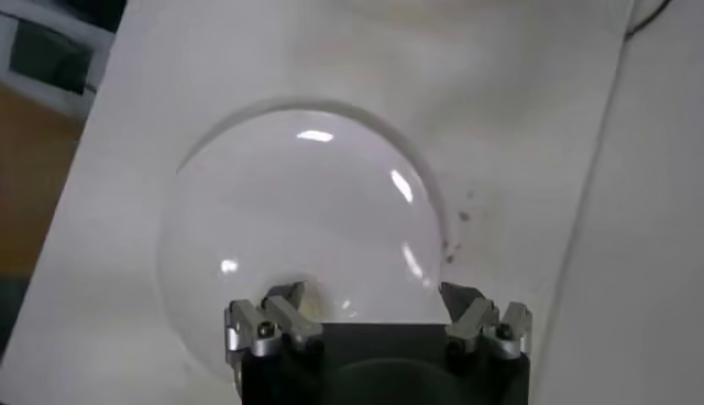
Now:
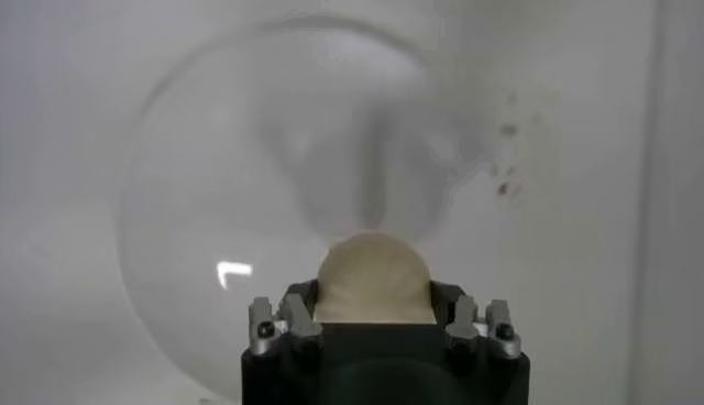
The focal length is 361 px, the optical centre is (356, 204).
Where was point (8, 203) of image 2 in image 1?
[86, 182]
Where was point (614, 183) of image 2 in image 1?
[535, 275]
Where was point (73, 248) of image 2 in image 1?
[121, 225]
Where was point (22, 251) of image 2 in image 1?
[86, 219]
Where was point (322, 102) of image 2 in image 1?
[329, 165]
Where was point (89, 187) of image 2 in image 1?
[146, 185]
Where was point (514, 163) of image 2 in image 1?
[462, 242]
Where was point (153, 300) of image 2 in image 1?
[168, 279]
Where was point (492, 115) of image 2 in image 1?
[453, 202]
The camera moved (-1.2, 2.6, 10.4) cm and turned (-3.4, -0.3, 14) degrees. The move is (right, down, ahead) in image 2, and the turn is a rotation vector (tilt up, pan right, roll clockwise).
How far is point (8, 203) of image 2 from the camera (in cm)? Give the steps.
In image 1: (86, 182)
Lens distortion: small
Corrected for the turn = (86, 182) rotated by (3.4, 0.3, -14) degrees = (89, 226)
Shift in x = 89 - 8 = 81 px
Pixels from centre = 89 - 356 = -267 px
Depth = (focal length * move right - pixels from centre * move ahead) / shift = (361 * (-1.2) - (-267) * 10.4) / 81 = (-433.2 - (-2776.8)) / 81 = 2343.6 / 81 = 28.9 cm
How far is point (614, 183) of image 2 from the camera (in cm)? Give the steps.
In image 1: (535, 275)
Lens distortion: small
Corrected for the turn = (535, 275) rotated by (3.4, 0.3, -14) degrees = (545, 208)
Shift in x = 545 - 614 = -69 px
Pixels from centre = 545 - 356 = 189 px
Depth = (focal length * move right - pixels from centre * move ahead) / shift = (361 * (-1.2) - 189 * 10.4) / (-69) = (-433.2 - 1965.6) / (-69) = -2398.8 / (-69) = 34.8 cm
